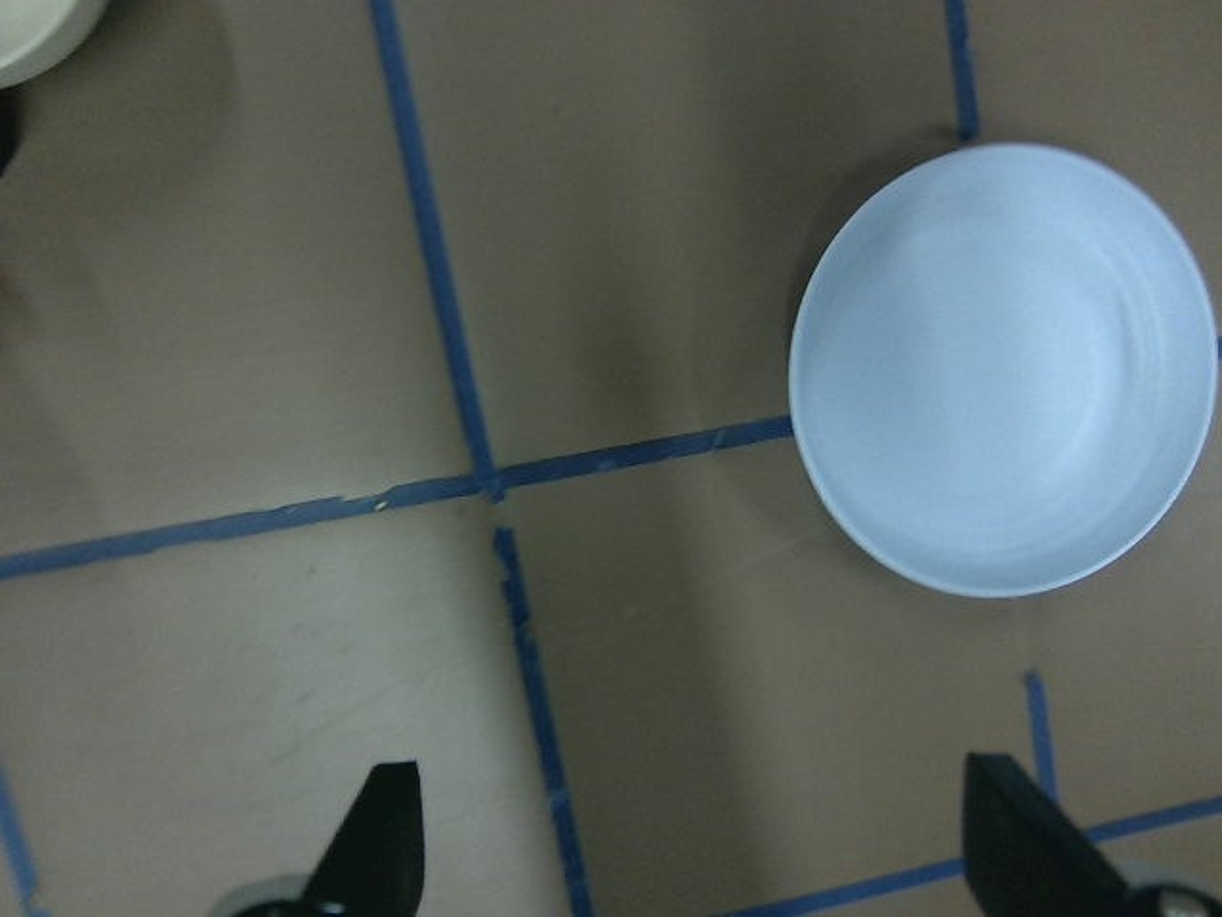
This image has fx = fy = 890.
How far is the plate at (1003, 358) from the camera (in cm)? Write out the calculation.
True span: about 20.7 cm
Edges: (988, 594), (1018, 146)
Span in pixels = sqrt((1018 - 988)^2 + (594 - 146)^2) = 449 px
Depth = focal length * true span / span in pixels = 890 * 20.7 / 449 = 41.0 cm
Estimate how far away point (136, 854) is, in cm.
45.1
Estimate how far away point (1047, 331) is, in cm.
42.2
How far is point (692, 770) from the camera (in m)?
0.451
